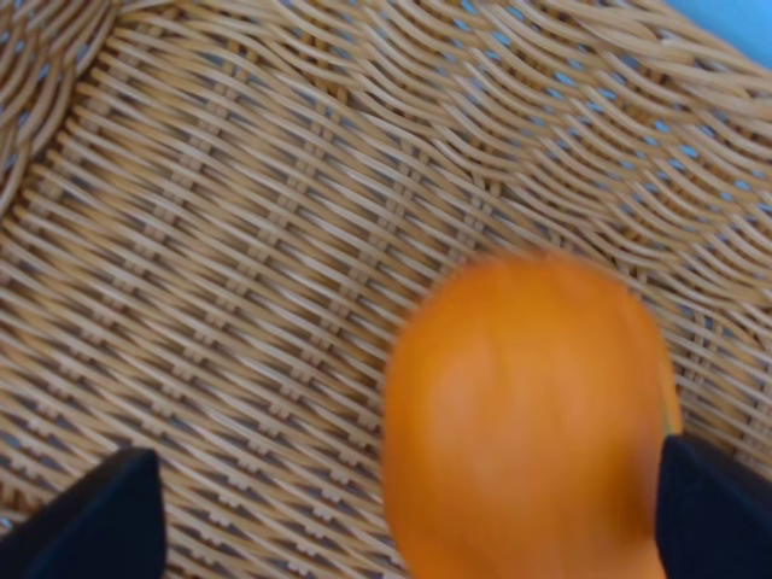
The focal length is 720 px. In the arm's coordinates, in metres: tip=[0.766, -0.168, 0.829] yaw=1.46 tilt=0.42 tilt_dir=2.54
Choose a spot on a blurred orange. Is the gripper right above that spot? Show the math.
Blurred orange: pixel (531, 411)
Spot straight below the gripper: (368, 431)
Gap right in the image ≈ 0.025 m
Gap up in the image ≈ 0.009 m
Image right, in the arm's axes = (cos(yaw), sin(yaw)) = (cos(1.46), sin(1.46)) = (0.111, 0.994)
Image up, in the arm's axes = (-sin(yaw), cos(yaw)) = (-0.994, 0.111)
Move = gap right × image right + gap up × image up = 0.025 × (0.111, 0.994) + 0.009 × (-0.994, 0.111) = (-0.006, 0.026) m
Goal = tip + move = (0.766, -0.168) + (-0.006, 0.026) = (0.760, -0.142) m
Length of the move = √((-0.006)² + 0.026²) = 0.027 m
Lined up (within 0.02 m)? 0.027 ≥ 0.02, so no
